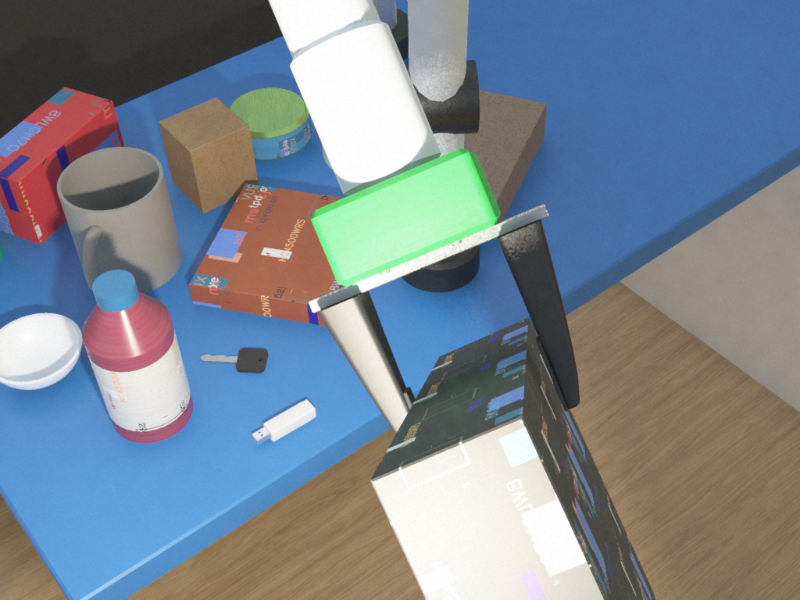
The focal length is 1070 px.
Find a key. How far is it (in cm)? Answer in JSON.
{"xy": [243, 360], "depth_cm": 88.9}
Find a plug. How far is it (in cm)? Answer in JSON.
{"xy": [285, 423], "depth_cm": 83.1}
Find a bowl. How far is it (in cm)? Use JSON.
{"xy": [38, 350], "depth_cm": 90.4}
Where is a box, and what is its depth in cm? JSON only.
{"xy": [267, 257], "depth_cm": 94.5}
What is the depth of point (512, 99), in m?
1.071
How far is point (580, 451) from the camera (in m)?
0.554
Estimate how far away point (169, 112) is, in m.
1.149
